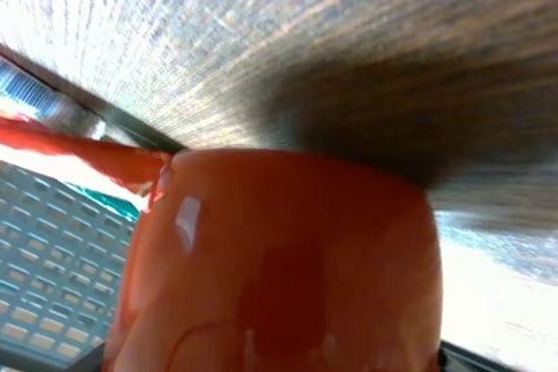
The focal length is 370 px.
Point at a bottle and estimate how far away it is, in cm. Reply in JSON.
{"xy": [282, 265], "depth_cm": 6.2}
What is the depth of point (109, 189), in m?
0.15
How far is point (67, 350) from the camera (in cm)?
8.4
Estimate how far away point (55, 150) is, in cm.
13.7
